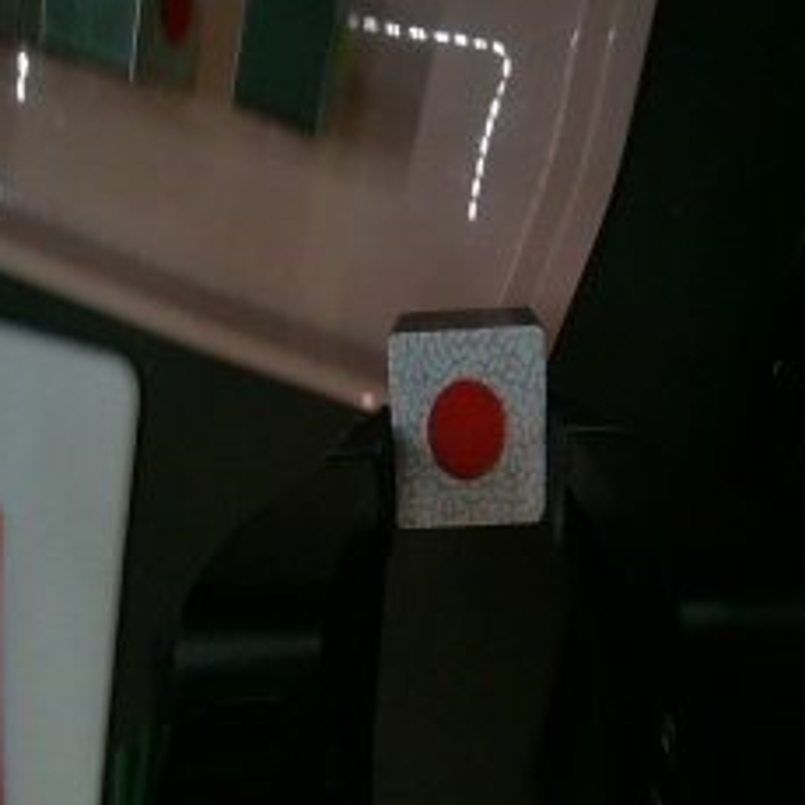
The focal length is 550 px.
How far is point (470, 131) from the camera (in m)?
0.17
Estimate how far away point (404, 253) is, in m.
0.18
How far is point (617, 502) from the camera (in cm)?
8.9
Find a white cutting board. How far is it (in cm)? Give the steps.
Location: (61, 414)
Edge pixels: (1, 565), (120, 565)
Apparent span = 120 − 1 = 119 px
True span ≈ 3.9 cm
Depth = focal length × true span ÷ apparent span = 550 × 3.9 ÷ 119 = 18.0 cm
